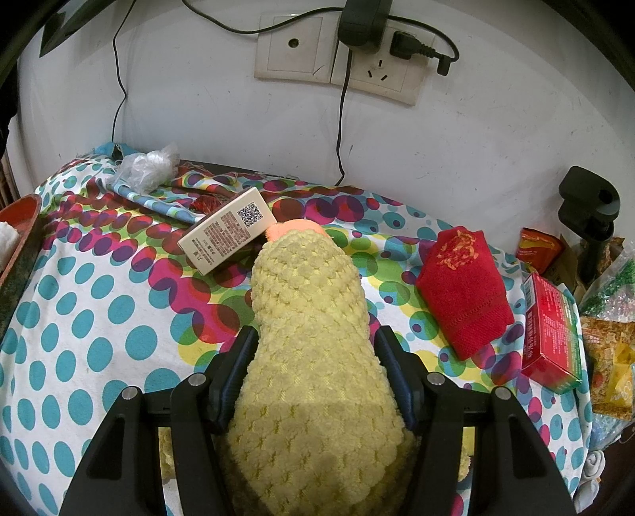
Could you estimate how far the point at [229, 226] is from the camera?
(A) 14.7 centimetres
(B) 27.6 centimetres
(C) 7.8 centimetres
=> (A) 14.7 centimetres
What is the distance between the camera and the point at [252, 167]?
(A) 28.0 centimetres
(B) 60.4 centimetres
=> (A) 28.0 centimetres
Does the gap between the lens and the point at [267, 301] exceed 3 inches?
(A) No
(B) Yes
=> (B) Yes
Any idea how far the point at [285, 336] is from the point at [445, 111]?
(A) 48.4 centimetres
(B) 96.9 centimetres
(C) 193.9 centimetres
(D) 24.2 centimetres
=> (D) 24.2 centimetres
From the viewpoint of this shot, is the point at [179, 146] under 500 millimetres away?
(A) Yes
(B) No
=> (A) Yes
